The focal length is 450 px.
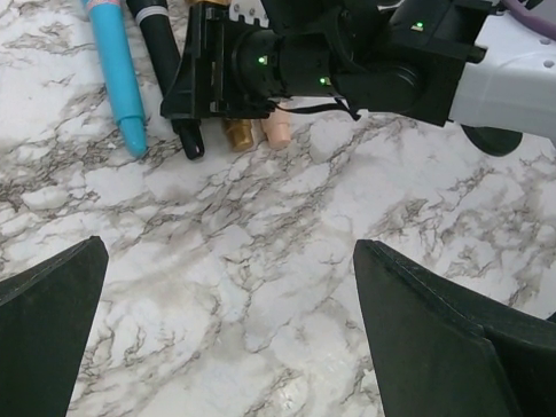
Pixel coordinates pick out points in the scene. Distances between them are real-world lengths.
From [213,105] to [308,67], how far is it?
0.348ft

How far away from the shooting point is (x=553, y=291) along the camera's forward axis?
2.076 feet

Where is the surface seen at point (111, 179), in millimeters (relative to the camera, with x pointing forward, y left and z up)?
(443, 168, 29)

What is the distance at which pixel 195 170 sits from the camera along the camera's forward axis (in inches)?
18.95

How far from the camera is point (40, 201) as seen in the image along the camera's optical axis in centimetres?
41.1

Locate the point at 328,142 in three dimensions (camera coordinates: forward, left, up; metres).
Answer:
(0.562, -0.062, 0.082)

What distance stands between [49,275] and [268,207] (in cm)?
39.7

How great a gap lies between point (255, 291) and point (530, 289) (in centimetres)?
39.1

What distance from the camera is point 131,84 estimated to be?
1.474ft

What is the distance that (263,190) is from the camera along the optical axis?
506mm

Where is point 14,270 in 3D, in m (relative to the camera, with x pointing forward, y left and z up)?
(0.385, 0.234, -0.056)

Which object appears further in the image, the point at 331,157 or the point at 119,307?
the point at 331,157

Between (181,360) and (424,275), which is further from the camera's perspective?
(181,360)

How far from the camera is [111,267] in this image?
0.42 metres

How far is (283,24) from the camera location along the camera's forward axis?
1.018 feet

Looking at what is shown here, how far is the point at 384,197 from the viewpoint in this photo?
0.57 metres

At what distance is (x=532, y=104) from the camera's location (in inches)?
10.79

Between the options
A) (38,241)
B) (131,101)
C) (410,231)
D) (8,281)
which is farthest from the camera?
(410,231)

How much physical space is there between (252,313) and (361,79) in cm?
26.2

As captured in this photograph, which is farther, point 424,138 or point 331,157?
point 424,138

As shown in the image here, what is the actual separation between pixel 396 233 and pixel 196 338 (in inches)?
10.79

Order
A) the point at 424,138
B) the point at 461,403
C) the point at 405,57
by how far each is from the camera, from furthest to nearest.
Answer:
1. the point at 424,138
2. the point at 405,57
3. the point at 461,403

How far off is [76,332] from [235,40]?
0.32 m
